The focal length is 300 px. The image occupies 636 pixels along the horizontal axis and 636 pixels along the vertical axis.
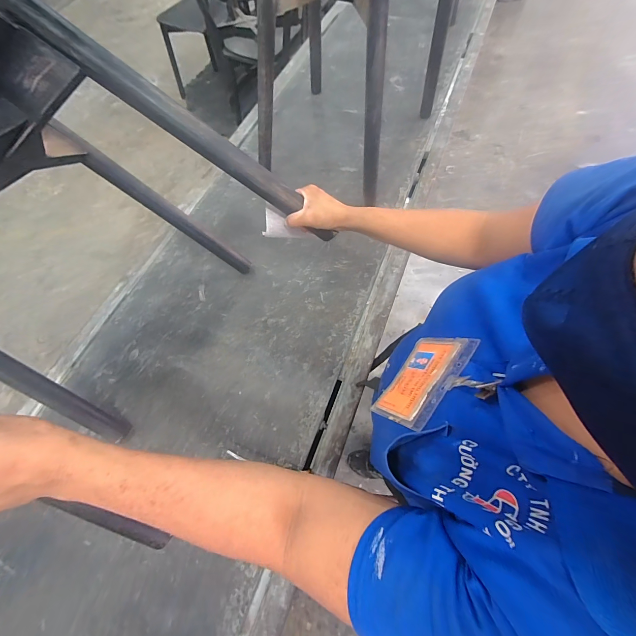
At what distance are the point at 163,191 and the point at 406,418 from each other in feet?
7.455

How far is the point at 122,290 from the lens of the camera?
0.820m

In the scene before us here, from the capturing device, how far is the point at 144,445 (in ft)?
2.124

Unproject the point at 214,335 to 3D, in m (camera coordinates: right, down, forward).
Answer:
(-0.258, 0.044, 0.751)

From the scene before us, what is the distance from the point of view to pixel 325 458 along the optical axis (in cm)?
62.6

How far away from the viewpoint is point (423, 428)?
249 millimetres

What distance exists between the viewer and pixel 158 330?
0.761 m

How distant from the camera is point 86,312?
4.987 feet

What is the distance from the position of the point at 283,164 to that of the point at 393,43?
81.3 centimetres

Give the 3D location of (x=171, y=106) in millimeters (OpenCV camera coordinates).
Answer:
(-194, -280, 401)

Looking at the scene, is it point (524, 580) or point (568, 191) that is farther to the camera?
point (568, 191)

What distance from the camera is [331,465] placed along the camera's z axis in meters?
0.618

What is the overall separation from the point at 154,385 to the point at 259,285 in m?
0.349

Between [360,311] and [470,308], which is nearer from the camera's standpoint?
[470,308]

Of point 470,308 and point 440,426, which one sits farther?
point 470,308

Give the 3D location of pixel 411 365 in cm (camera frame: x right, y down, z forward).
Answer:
(10.2, 5.2, 32.9)

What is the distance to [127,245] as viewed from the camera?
1816mm

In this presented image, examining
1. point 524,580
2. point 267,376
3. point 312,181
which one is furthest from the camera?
point 312,181

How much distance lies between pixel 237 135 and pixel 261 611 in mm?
1310

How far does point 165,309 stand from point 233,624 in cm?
66.2

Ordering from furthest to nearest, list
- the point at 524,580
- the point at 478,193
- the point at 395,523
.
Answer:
the point at 478,193 → the point at 395,523 → the point at 524,580

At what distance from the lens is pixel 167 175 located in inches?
80.77

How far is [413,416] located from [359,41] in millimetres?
1547
